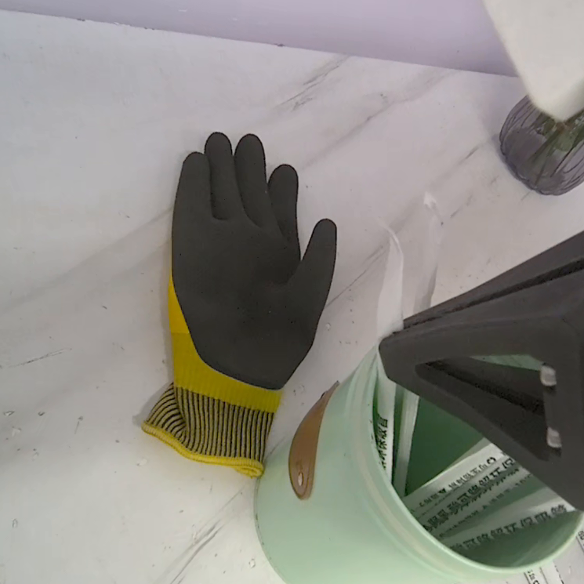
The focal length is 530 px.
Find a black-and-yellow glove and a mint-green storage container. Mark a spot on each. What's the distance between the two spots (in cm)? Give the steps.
Black-and-yellow glove: at (245, 291), depth ≈ 35.9 cm
Mint-green storage container: at (345, 542), depth ≈ 23.1 cm
Difference in the image plane ≈ 13.3 cm
Depth difference = 35.9 - 23.1 = 12.8 cm
Straight-line distance = √(difference in the image plane² + depth difference²) = √(13.3² + 12.8²) = 18.5 cm
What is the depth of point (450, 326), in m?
0.161
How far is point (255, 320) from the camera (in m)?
0.352
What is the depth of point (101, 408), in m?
0.309
